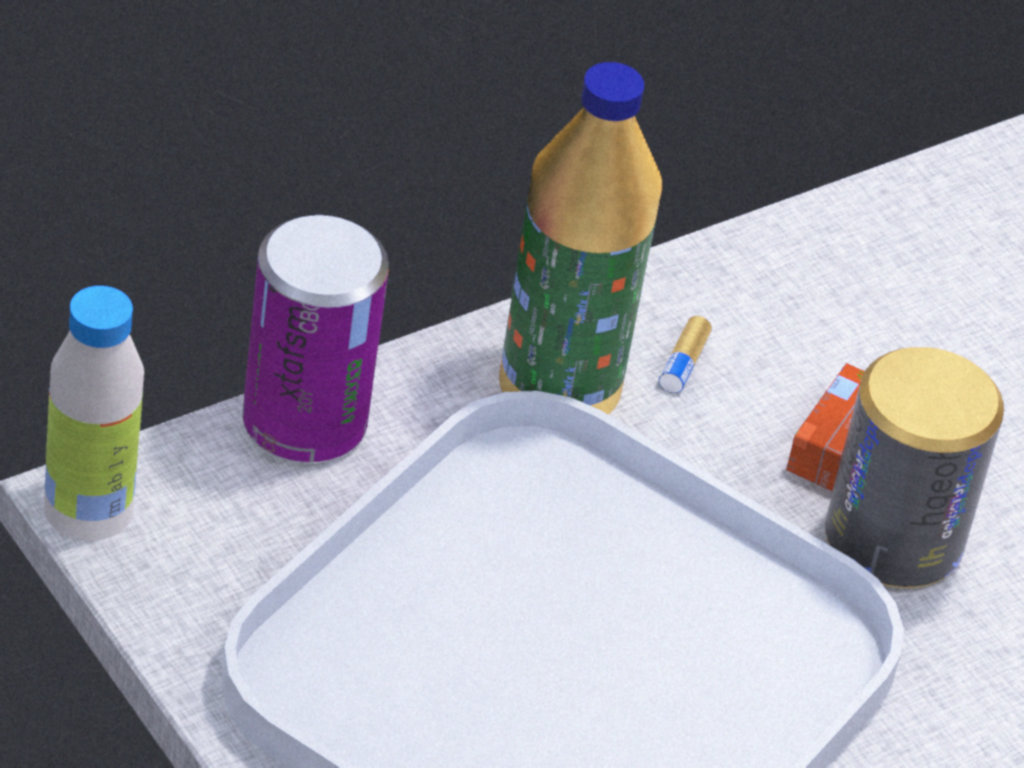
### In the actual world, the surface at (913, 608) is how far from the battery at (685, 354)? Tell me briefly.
It comes to 0.2 meters.

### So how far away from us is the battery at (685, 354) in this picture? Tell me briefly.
Close to 2.1 meters.

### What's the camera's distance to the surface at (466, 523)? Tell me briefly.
That's 2.1 meters.

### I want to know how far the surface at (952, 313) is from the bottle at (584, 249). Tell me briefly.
~0.3 meters

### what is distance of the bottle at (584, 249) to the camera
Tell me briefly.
Somewhere near 2.0 meters.

